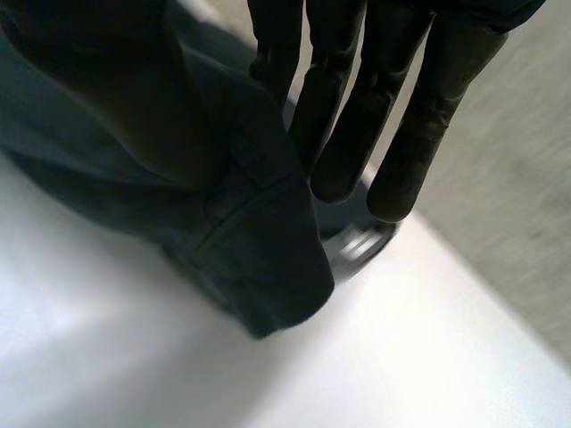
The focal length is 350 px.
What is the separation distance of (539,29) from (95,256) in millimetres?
588

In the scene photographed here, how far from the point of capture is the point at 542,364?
0.46 meters

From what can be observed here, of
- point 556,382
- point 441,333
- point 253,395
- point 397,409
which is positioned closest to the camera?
point 253,395

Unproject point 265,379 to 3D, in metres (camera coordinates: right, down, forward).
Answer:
(-0.010, 0.099, 0.206)

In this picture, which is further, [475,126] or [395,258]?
[475,126]

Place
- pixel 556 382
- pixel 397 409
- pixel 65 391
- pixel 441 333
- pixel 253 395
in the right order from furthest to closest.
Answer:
pixel 556 382
pixel 441 333
pixel 397 409
pixel 253 395
pixel 65 391

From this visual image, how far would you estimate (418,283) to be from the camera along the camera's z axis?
0.41 m

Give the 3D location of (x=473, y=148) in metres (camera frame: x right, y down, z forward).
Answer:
(0.291, -0.096, 0.533)

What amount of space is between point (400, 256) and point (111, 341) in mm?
350

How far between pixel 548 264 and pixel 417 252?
20.0 cm

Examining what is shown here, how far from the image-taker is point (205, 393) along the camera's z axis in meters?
0.18

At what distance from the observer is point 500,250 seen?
0.53 m

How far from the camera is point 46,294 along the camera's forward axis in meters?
0.17

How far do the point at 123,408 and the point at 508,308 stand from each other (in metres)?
0.56

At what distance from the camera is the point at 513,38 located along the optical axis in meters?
0.48

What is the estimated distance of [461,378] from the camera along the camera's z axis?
1.074 ft

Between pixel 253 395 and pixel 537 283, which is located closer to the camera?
pixel 253 395

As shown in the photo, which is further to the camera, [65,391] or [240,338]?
[240,338]

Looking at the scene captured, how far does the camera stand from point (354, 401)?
233 mm

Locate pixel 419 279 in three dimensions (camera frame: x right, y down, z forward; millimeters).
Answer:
(165, 82, 422)

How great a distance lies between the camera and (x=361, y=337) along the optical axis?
0.926 feet

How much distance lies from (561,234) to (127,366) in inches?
22.11

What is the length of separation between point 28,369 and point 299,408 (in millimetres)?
140
